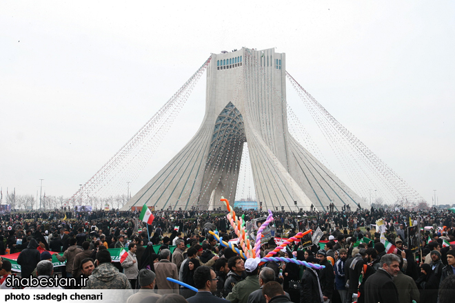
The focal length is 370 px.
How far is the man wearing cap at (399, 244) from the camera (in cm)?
731.6
